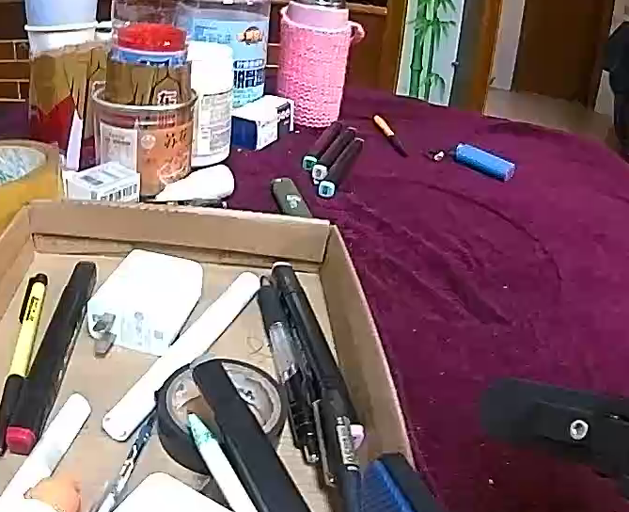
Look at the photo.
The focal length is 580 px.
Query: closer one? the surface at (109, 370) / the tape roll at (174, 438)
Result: the tape roll at (174, 438)
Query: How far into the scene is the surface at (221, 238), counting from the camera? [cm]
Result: around 37.5 cm
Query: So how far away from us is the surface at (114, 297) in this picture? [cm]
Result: around 29.0 cm
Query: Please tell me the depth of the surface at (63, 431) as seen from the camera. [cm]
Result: around 22.6 cm
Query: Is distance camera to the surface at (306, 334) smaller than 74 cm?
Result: yes
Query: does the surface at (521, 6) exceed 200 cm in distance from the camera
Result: yes
